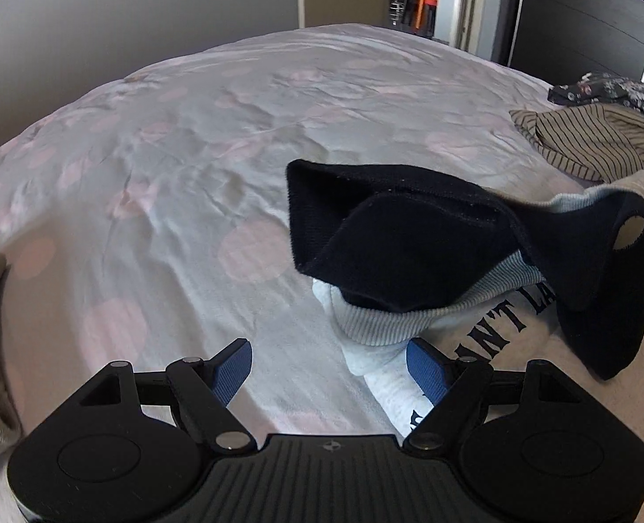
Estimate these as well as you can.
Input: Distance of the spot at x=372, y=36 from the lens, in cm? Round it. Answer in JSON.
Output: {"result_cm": 87}
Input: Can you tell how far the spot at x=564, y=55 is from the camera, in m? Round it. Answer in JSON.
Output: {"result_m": 1.11}
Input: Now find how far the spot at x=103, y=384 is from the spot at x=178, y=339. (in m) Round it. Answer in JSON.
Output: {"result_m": 0.17}
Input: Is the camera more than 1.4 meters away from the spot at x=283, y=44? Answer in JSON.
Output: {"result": false}
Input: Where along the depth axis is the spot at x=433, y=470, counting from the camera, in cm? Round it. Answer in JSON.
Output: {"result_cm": 5}
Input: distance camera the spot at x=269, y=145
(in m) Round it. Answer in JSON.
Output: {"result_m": 0.41}
